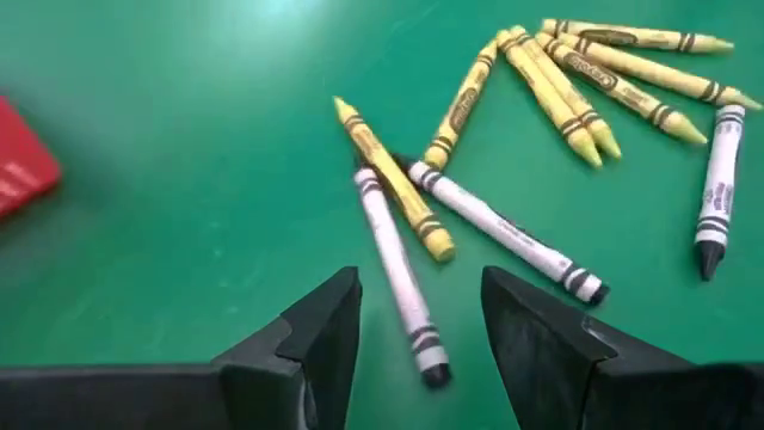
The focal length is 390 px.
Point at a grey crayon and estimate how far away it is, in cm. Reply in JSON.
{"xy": [398, 275], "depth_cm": 13.5}
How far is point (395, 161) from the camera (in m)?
0.166
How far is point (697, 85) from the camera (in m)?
0.174
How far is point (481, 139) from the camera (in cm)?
17.6
